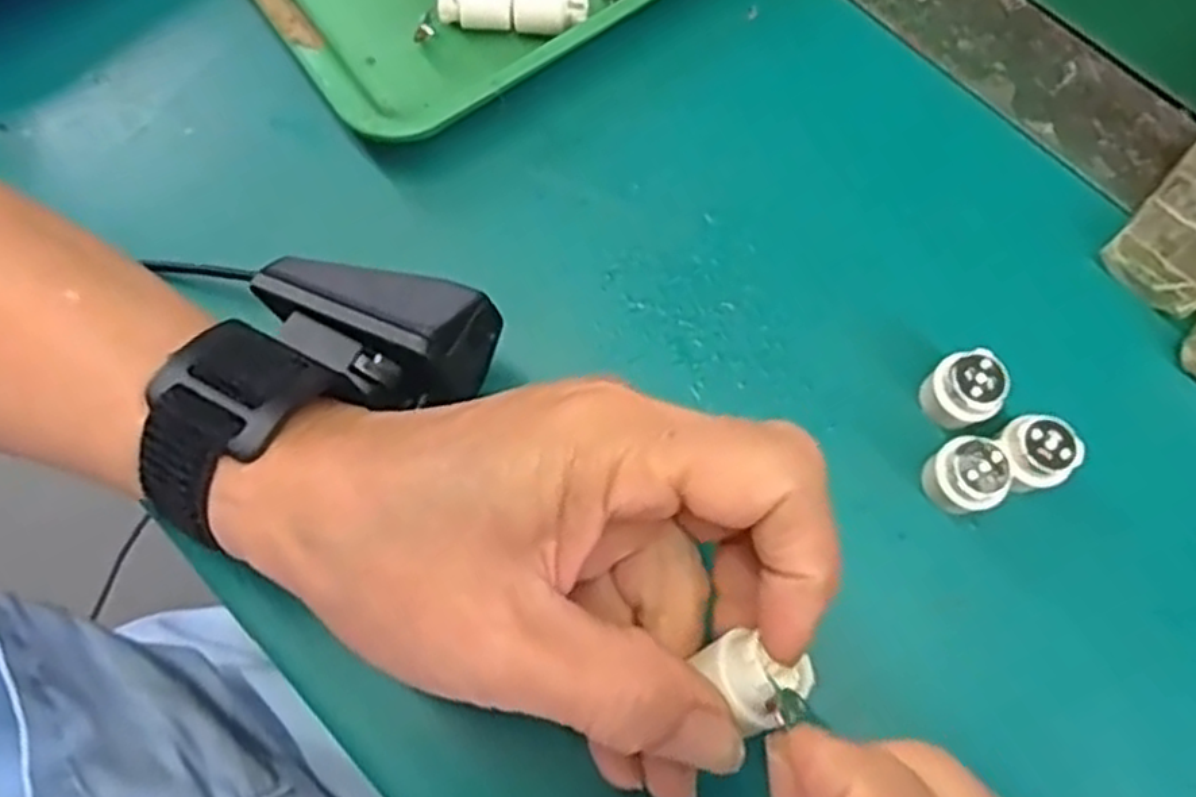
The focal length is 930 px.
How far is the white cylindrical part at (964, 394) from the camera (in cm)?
29.6
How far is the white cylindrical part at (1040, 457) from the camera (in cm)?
28.8
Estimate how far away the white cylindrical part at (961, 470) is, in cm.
28.5
